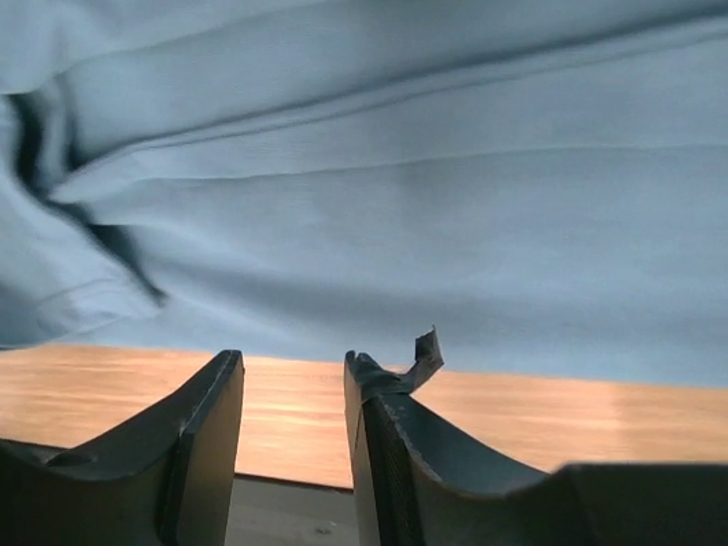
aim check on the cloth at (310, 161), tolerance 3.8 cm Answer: Yes.
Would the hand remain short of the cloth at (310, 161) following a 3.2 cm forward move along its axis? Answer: Yes.
